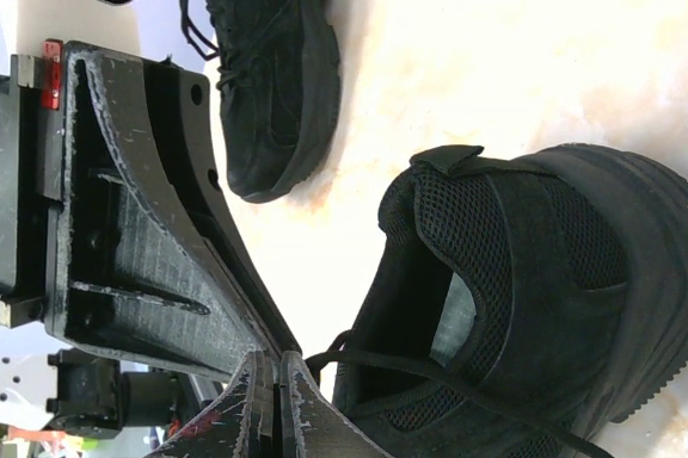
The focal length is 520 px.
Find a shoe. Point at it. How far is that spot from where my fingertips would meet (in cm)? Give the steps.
Where the fingertips would meet: pixel (276, 361), depth ≈ 14.9 cm
Shoe: pixel (277, 84), depth ≈ 37.9 cm
Ahead = object depth - fingertip depth = 37.9 - 14.9 = 23.0 cm
Right of the fingertips ≈ -0.5 cm
Down from the fingertips ≈ -17.2 cm
Total distance = sqrt(ahead^2 + right^2 + down^2) = sqrt(23.0^2 + (-0.5)^2 + (-17.2)^2) = 28.7 cm
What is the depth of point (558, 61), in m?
0.247
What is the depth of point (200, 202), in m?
0.191
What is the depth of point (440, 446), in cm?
17.6
